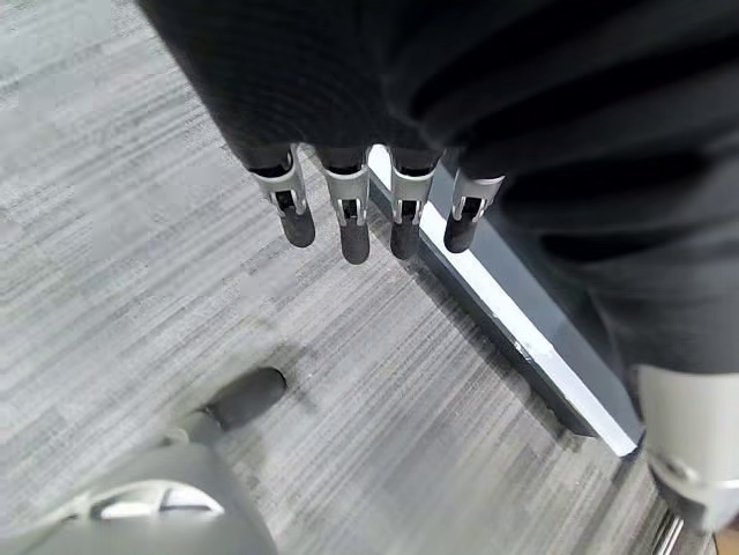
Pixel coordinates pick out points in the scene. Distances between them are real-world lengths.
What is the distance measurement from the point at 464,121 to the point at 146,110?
67.4cm

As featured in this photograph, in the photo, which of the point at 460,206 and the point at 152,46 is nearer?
the point at 460,206

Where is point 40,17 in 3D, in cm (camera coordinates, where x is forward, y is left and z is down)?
(54.6, 52.2, -43.5)

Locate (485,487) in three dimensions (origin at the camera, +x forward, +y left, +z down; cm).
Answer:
(57.2, -17.0, 29.8)

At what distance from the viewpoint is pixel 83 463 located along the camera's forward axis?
46.9cm

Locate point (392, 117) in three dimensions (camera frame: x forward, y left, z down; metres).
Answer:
(0.072, -0.003, -0.036)

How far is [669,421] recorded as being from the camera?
0.255 ft

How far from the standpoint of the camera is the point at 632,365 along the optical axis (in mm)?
78

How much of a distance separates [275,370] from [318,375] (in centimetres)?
6.3

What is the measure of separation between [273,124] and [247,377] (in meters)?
0.501

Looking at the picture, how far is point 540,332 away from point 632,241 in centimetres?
45.9

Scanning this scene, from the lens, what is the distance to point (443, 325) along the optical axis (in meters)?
0.602

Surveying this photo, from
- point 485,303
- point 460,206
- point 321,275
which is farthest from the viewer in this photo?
point 321,275

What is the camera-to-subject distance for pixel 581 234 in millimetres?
67

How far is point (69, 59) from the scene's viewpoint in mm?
547

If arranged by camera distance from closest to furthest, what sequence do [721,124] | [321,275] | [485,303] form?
[721,124] → [485,303] → [321,275]

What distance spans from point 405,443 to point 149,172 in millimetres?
566

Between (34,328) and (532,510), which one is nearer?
(34,328)

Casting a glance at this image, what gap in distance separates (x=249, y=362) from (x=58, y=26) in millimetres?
602

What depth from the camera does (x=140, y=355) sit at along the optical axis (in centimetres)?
50.4

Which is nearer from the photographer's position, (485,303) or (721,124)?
(721,124)

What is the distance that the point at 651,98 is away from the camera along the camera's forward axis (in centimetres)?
4.7

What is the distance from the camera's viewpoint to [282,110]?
0.234 ft
